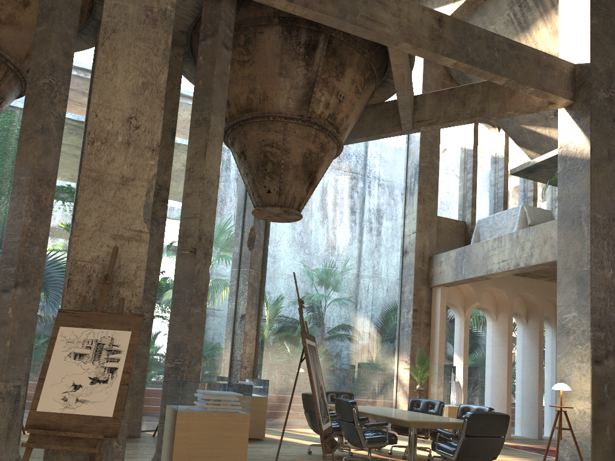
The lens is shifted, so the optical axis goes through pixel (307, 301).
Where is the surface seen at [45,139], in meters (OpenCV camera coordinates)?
(-2.91, -1.81, 5.87)

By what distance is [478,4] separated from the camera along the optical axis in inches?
452

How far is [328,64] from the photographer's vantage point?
768 cm

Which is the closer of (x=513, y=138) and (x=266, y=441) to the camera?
(x=266, y=441)

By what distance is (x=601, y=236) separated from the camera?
785 cm

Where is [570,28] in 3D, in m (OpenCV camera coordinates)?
(4.28, -4.45, 8.58)

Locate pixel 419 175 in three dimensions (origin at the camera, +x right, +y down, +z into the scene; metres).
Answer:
(2.62, -2.95, 12.32)

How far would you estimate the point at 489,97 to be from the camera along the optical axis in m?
8.97

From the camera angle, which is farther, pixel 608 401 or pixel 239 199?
pixel 239 199

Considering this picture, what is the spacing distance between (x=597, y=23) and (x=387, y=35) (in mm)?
3795

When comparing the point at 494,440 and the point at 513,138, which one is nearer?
the point at 494,440

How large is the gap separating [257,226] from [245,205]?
53 cm

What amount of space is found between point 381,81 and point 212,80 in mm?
3803

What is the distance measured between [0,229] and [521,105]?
1407 inches

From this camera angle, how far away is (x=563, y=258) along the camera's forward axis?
818 cm

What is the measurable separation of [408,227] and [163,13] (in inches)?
331

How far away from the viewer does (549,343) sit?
166 feet

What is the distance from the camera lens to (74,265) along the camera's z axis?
177 inches

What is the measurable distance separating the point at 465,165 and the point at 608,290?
244 inches

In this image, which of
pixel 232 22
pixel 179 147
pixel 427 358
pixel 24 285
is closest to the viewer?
pixel 24 285

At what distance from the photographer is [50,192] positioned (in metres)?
5.93

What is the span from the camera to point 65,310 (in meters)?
4.18

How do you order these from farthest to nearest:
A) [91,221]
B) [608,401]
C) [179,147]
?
[179,147] → [608,401] → [91,221]
